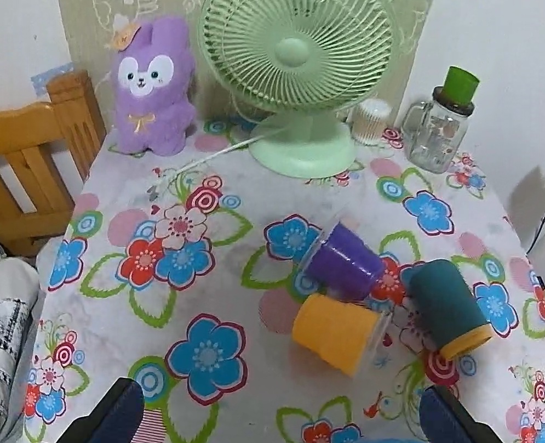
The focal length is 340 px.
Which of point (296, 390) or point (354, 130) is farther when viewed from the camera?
point (354, 130)

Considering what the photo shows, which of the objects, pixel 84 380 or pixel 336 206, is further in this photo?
pixel 336 206

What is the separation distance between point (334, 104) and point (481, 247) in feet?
0.983

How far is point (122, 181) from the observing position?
0.487m

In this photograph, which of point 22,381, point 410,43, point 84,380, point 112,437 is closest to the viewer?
point 112,437

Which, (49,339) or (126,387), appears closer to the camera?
(126,387)

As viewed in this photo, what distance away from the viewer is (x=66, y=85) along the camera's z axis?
1.491 ft

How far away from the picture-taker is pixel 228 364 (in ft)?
1.032

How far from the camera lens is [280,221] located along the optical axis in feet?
1.457

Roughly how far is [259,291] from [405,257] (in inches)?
7.72

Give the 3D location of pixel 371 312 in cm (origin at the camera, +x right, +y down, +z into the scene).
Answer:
(9.0, 8.1, 29.0)

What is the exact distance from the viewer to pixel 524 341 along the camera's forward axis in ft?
1.109

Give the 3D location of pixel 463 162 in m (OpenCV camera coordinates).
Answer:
(0.373, -0.133, 0.585)

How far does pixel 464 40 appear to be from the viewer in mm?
487

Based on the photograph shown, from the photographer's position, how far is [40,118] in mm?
490

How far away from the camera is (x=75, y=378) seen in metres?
0.289

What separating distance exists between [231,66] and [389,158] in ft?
1.059

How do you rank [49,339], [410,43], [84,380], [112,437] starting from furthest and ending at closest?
[410,43], [49,339], [84,380], [112,437]

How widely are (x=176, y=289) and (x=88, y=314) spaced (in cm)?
11.3

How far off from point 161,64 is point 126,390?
0.472m

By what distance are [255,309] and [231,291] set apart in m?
0.035

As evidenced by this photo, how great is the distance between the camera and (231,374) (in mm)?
308

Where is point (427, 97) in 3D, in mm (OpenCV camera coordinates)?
(300, -259, 588)
